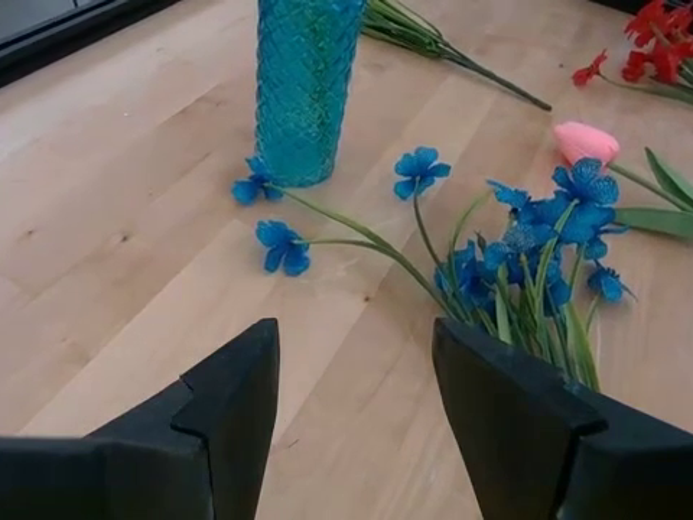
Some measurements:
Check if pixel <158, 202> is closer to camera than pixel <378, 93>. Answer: Yes
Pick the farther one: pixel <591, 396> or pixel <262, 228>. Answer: pixel <262, 228>
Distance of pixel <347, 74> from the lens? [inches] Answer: Approximately 10.6 in.
